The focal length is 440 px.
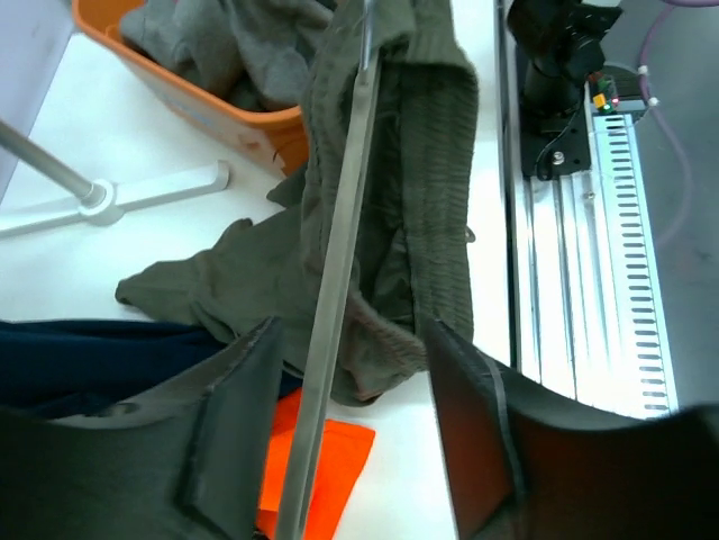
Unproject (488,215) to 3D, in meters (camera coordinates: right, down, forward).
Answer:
(0.138, -0.064, 0.475)

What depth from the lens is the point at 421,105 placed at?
26.6 centimetres

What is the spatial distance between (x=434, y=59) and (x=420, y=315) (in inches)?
8.04

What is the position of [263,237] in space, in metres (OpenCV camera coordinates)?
(-0.105, -0.039, 0.472)

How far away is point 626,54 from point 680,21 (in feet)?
0.24

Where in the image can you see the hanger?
[340,242]

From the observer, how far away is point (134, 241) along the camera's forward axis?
1.840 feet

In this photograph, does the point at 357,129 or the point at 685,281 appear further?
the point at 685,281

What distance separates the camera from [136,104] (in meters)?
0.66

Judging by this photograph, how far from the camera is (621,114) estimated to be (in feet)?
1.59

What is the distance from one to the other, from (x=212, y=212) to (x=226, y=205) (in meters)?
0.02

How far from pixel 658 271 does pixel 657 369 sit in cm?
9.5

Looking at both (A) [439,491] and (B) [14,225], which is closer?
(A) [439,491]

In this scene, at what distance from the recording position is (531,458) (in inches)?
2.40

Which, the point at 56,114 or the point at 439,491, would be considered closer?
the point at 439,491

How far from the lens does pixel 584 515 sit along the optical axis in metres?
0.05

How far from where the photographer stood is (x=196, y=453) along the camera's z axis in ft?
0.23

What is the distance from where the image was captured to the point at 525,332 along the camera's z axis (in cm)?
42.3
